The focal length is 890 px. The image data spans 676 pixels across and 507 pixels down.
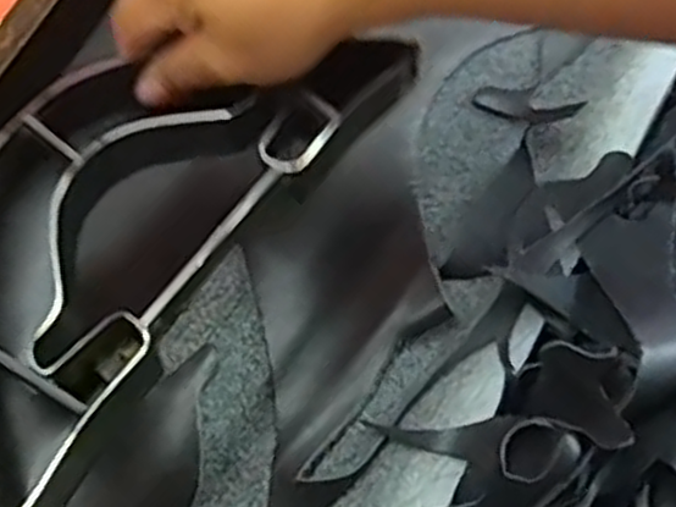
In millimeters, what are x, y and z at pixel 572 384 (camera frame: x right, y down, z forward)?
(115, 64, 427)

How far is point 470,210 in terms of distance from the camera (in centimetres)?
47.9

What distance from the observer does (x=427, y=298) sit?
46.0 centimetres

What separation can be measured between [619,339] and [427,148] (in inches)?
5.83

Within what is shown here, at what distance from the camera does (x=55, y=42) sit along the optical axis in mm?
562

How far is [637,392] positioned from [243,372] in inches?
7.70

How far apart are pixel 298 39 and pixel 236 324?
0.529 ft

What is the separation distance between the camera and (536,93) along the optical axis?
507 millimetres

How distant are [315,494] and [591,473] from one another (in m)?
0.133

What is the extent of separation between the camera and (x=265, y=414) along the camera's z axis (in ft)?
1.474

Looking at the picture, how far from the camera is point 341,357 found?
1.503ft

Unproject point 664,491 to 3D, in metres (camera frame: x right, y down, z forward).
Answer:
(0.160, 0.116, 0.422)

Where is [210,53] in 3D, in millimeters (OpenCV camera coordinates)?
(-52, -82, 381)

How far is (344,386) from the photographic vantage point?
45.1cm

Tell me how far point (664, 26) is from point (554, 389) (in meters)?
0.174

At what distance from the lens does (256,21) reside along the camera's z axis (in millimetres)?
369

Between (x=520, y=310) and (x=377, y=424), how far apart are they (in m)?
0.094

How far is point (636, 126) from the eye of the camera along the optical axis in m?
0.488
